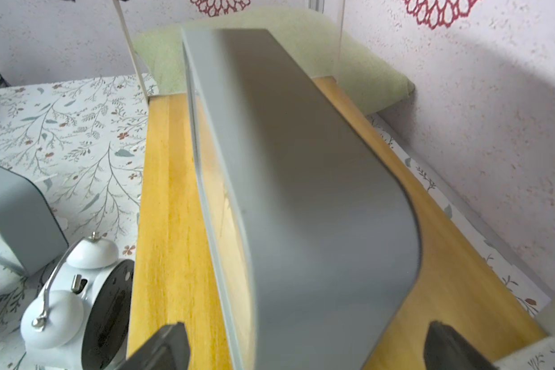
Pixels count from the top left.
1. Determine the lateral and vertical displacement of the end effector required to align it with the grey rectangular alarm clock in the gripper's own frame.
0 cm to the right / 5 cm up.
